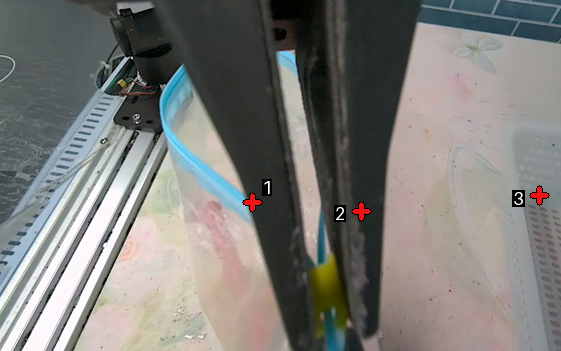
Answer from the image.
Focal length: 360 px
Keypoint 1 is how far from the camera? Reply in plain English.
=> The camera is separated from keypoint 1 by 0.070 m.
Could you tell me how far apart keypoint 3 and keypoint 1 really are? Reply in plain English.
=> The distance of keypoint 3 from keypoint 1 is about 0.527 m.
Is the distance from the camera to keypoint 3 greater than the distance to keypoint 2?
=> yep
